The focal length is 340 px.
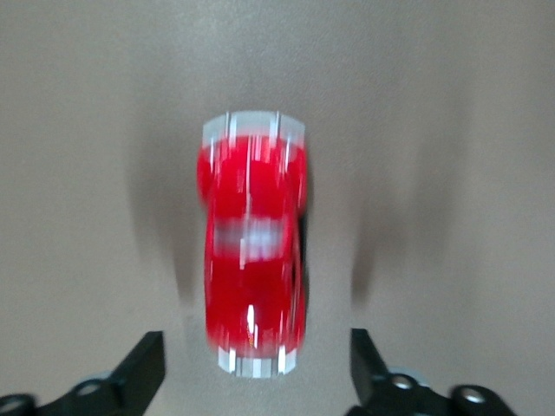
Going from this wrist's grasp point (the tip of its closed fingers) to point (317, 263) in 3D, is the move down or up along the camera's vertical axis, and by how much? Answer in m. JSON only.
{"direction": "up", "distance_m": 0.040}

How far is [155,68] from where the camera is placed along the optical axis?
0.132 meters

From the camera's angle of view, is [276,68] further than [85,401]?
Yes

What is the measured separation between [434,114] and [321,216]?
0.198ft

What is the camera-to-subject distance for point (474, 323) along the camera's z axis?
0.495 feet

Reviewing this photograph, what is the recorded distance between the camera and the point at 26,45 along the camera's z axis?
0.433 ft

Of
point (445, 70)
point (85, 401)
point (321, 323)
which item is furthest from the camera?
point (321, 323)

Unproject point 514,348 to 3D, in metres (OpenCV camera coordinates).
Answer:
(0.108, 0.063, 0.153)

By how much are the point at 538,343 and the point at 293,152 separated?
141mm

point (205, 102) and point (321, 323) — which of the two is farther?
point (321, 323)

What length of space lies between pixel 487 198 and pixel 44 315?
207 mm

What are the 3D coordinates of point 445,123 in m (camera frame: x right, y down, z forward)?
(0.065, -0.035, 0.132)

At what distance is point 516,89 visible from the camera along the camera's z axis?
5.06 inches

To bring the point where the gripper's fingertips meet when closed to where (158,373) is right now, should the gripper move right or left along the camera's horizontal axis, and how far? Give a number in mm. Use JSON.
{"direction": "left", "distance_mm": 43}

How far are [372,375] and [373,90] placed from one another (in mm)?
105

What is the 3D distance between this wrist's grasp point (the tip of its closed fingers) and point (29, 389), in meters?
0.120

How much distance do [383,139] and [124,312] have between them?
0.140m

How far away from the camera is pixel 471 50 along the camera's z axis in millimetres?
126

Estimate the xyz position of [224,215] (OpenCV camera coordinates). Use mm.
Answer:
(-22, 1, 131)

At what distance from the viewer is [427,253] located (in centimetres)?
14.5

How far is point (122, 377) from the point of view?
0.116m

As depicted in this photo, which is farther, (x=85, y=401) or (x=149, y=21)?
(x=149, y=21)

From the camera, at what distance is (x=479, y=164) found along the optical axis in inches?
5.33

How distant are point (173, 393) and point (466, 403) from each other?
5.24 inches

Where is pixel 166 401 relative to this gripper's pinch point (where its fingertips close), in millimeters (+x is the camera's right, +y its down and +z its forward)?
(-47, 33, 4)

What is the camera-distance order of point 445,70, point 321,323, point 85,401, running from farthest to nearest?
point 321,323 > point 445,70 > point 85,401

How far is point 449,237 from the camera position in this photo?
0.143m
